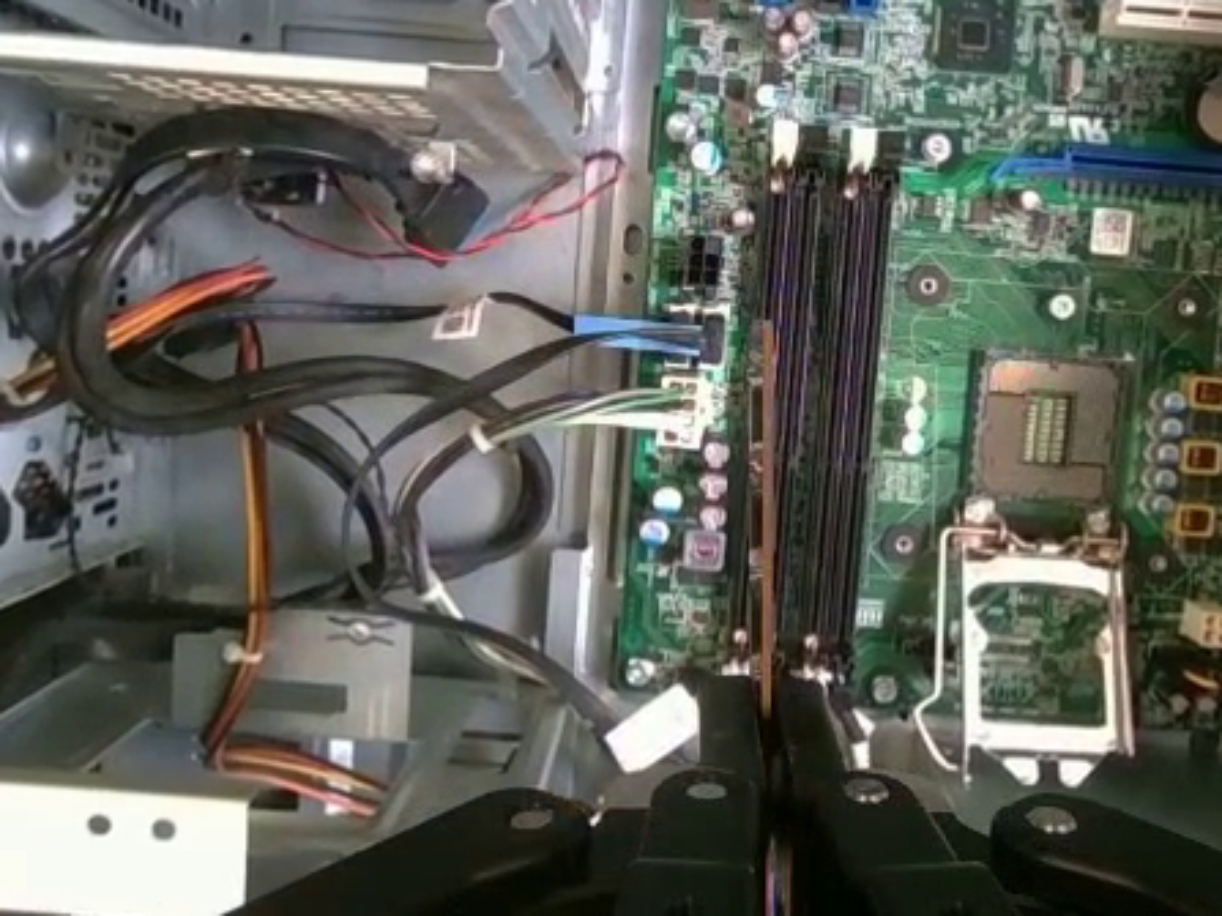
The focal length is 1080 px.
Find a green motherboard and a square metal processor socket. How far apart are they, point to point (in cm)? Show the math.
Green motherboard: at (1171, 124), depth: about 30.6 cm
Square metal processor socket: at (1045, 425), depth: about 31.1 cm
Offset across the image: about 9.2 cm
Depth offset = 31.1 - 30.6 = 0.5 cm
Total distance = sqrt(offset across the image^2 + depth offset^2) = sqrt(9.2^2 + 0.5^2) = 9.2 cm
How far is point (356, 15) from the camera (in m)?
0.312
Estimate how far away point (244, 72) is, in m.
0.177
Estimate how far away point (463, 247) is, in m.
0.306
